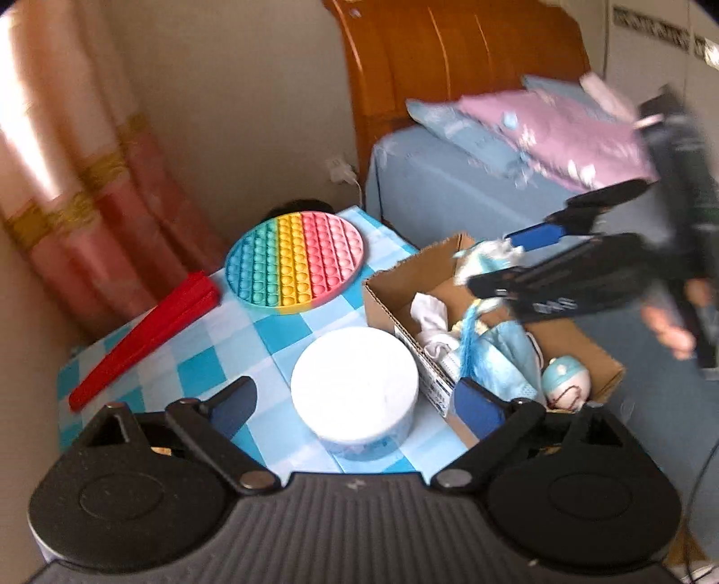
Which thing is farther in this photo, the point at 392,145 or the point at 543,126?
the point at 392,145

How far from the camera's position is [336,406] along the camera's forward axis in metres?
0.238

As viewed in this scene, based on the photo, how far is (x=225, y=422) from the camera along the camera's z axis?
0.365 feet

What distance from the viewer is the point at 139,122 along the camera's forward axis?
25.93 inches

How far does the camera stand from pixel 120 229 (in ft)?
1.518

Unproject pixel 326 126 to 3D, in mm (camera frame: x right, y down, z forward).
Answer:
(-107, -633, 1090)

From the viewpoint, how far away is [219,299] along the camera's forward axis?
427 mm

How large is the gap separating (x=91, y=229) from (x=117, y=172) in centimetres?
12.8

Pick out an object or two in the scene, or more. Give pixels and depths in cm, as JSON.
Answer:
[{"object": "rainbow pop-it disc", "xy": [294, 263], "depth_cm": 44.1}, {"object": "box", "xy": [387, 288], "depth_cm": 33.6}, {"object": "white round tin", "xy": [354, 387], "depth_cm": 24.6}, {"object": "small plush doll", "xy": [566, 389], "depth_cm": 23.9}, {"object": "white cloth", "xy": [432, 315], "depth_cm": 32.1}, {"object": "pouch", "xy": [483, 258], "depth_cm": 23.6}]

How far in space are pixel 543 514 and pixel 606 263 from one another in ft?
0.484

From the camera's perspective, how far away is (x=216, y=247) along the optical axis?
40.60 inches

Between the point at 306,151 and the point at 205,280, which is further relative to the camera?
the point at 306,151

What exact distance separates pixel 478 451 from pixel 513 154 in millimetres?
953

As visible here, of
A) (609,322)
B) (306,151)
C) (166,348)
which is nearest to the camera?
(166,348)

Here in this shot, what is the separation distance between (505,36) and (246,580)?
1.655 meters

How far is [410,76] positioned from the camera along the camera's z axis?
92.5 centimetres

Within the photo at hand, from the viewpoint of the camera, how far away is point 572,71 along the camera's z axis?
4.085 feet

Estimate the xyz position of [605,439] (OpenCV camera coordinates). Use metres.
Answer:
(0.066, 0.036, 0.065)
